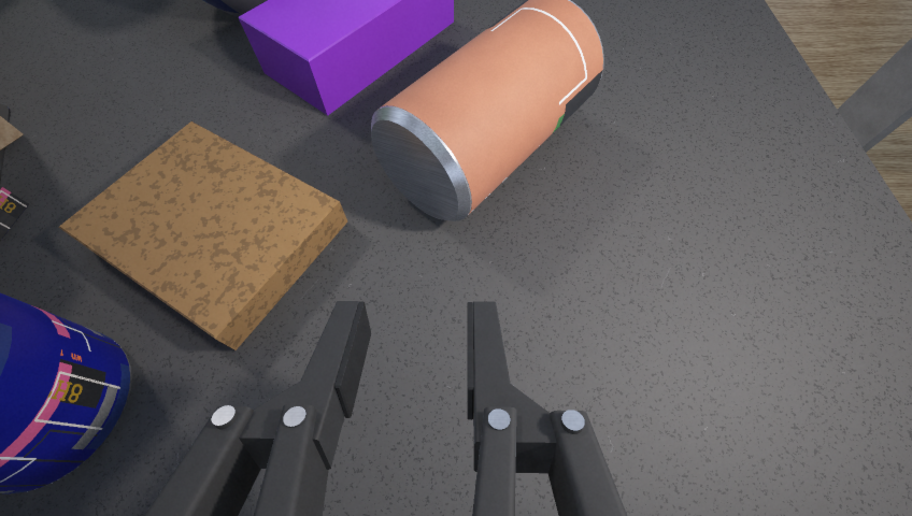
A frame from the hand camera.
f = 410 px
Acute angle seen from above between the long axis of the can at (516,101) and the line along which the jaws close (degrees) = 50 deg
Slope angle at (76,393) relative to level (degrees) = 90 deg
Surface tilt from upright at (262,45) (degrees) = 0 deg
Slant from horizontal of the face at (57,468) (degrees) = 90 deg
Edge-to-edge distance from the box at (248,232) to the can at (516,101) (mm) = 30 mm
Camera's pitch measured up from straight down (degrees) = 28 deg
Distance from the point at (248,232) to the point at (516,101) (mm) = 142 mm
